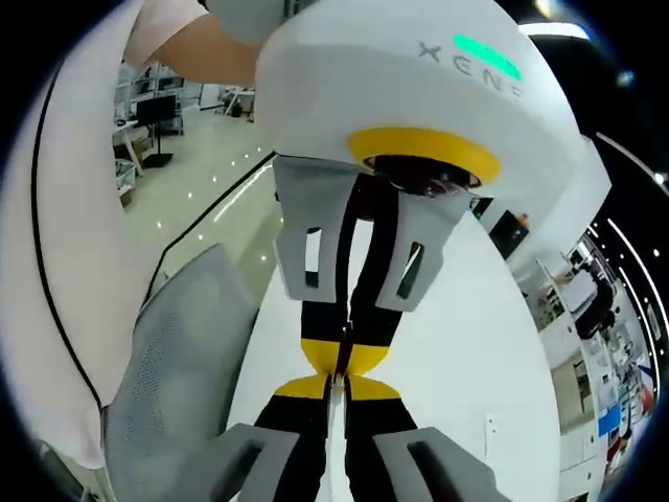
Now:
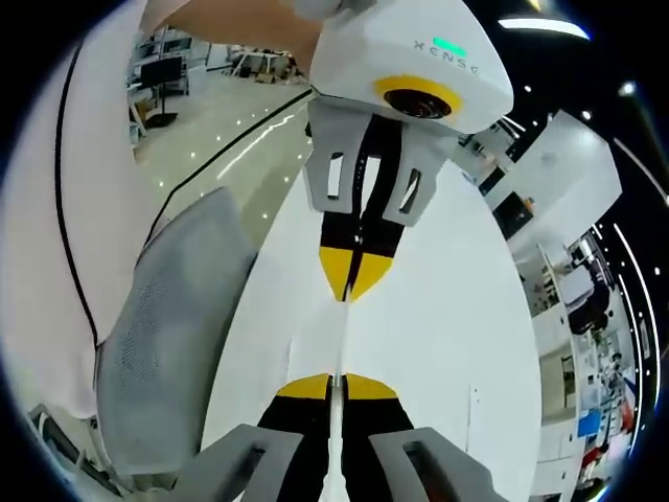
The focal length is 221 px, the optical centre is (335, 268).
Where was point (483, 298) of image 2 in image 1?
[489, 327]
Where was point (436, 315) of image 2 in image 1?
[444, 353]
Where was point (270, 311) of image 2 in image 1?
[275, 367]
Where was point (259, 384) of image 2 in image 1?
hidden
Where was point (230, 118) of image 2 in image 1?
[225, 159]
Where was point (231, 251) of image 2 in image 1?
[232, 307]
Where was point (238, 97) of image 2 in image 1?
[232, 137]
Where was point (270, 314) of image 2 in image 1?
[276, 370]
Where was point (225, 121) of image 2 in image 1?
[220, 162]
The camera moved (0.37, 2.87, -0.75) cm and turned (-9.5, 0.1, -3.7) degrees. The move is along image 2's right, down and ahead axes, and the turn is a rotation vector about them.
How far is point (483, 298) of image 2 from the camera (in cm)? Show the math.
Match in image 1: (489, 327)
Lens distortion: too large to triangulate
Depth by eye ≈ 64.9 cm
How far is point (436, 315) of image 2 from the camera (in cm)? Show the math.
Match in image 1: (444, 353)
Lens distortion: too large to triangulate
Depth by eye ≈ 52.2 cm
